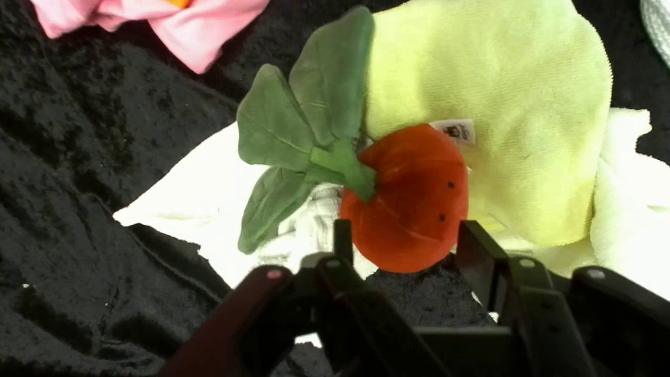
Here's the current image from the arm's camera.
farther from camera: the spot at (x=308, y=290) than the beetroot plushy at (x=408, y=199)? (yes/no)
no
